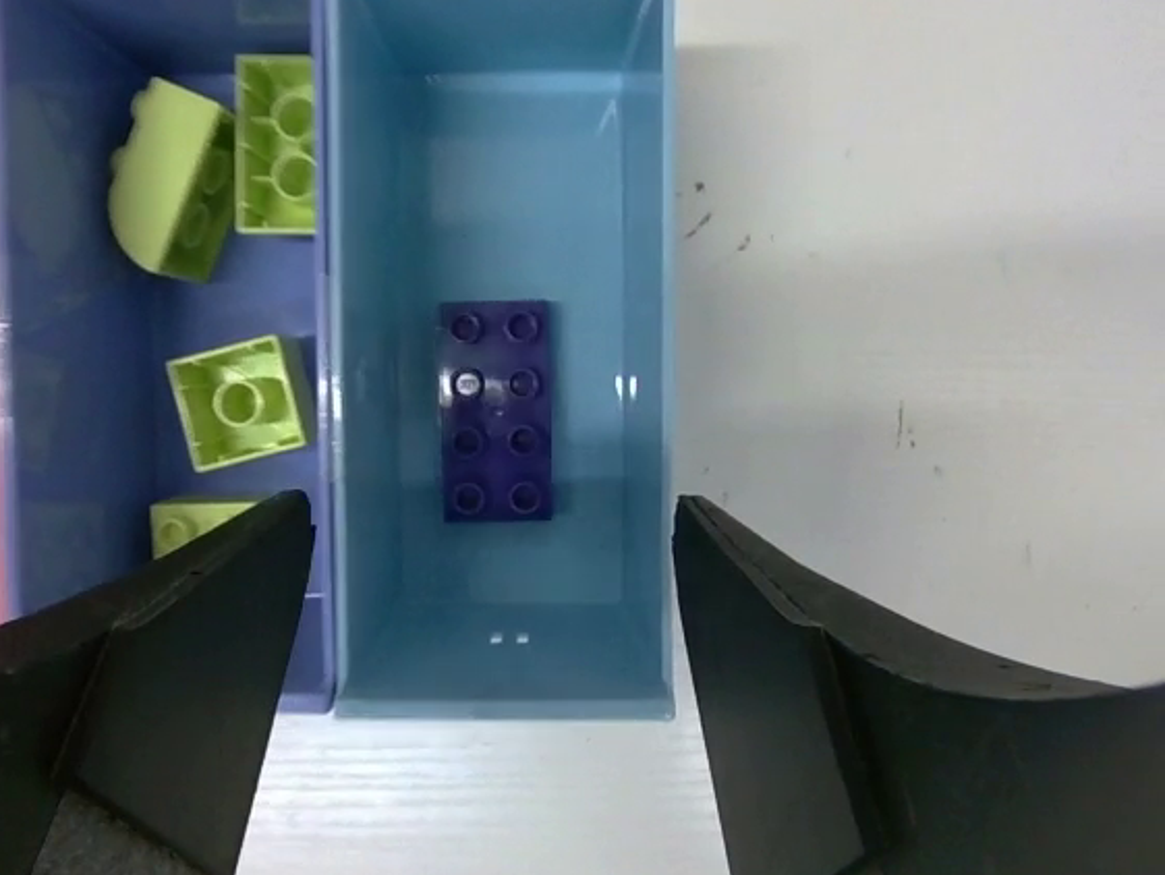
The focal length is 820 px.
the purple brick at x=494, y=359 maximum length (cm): 6.3
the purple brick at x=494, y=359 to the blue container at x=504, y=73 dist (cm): 8.4
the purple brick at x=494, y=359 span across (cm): 3.1
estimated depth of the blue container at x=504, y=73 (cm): 23.7
